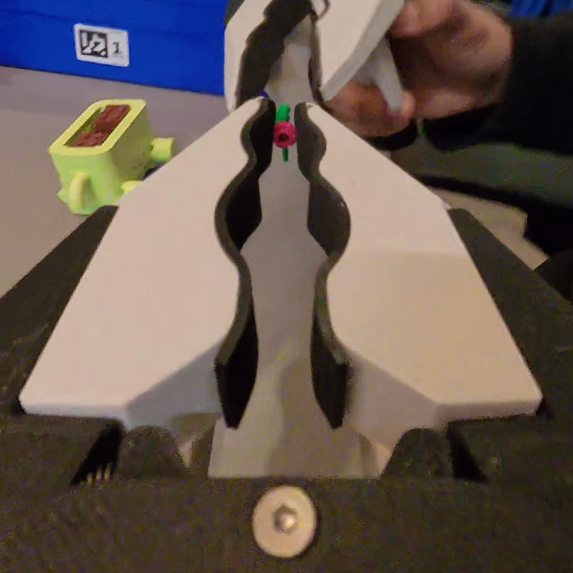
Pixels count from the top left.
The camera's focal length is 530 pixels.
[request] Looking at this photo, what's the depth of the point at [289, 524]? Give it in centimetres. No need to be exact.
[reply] 6
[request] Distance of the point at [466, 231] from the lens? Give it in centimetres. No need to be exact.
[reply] 9
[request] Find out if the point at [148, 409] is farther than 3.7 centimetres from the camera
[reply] yes
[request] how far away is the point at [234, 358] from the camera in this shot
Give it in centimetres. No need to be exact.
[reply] 8
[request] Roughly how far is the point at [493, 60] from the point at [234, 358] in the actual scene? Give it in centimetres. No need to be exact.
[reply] 25
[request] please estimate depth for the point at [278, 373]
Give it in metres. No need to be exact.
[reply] 0.25
